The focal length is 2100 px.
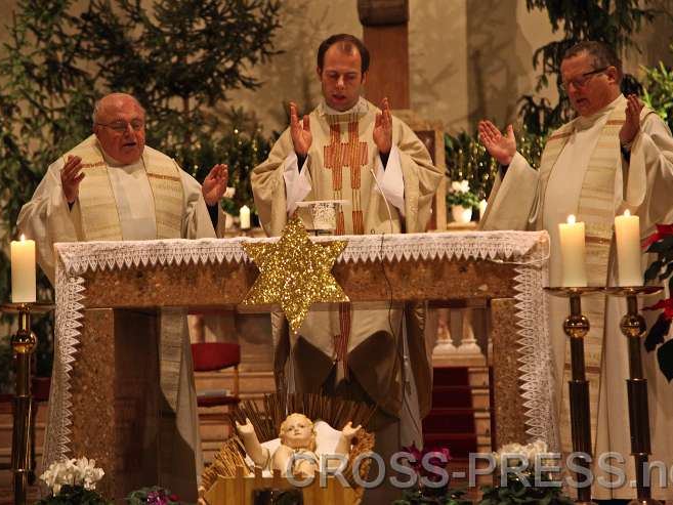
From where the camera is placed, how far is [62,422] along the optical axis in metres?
7.76

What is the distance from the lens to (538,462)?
682 cm

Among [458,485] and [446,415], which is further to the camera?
[446,415]

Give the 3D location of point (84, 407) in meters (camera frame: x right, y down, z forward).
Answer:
(-0.93, 0.57, 7.73)

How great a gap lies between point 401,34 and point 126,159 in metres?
8.26

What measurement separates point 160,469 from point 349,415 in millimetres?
1690

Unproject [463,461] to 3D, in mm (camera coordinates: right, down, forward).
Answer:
(796, 1310, 13188)

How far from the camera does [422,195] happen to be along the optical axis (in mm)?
9367

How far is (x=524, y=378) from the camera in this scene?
737 cm

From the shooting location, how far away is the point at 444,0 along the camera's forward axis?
2032 centimetres

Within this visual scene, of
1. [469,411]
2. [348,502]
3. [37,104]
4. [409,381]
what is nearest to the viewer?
[348,502]

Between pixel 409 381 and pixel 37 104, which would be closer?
pixel 409 381

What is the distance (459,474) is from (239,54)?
10.7 metres

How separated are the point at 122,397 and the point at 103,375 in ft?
0.93

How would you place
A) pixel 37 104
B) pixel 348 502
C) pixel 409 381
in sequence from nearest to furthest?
pixel 348 502
pixel 409 381
pixel 37 104

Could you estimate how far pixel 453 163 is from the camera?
17.1 meters

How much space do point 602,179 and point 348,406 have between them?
2514mm

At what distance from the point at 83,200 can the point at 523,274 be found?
9.09 feet

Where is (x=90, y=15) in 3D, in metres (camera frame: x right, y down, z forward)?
(-2.17, -2.08, 18.54)

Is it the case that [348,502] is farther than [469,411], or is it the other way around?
[469,411]

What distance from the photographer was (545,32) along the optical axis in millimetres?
19858

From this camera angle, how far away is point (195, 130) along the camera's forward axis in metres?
18.0

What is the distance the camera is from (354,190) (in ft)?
31.5
